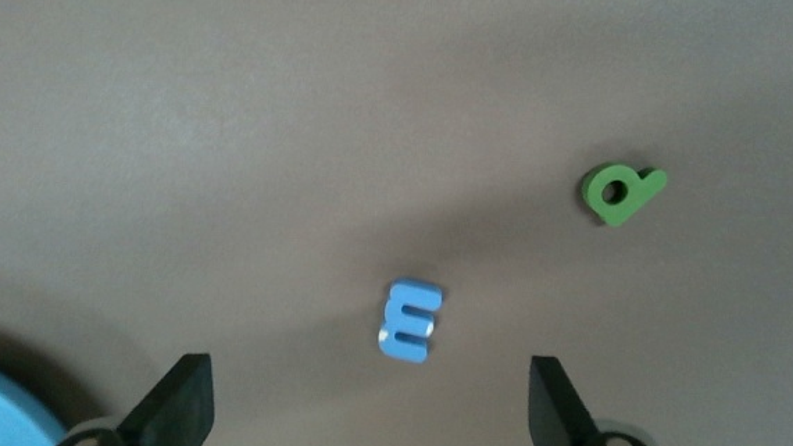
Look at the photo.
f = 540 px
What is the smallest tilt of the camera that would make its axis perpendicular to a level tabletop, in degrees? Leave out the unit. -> 17
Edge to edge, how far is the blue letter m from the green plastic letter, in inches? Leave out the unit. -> 3.0
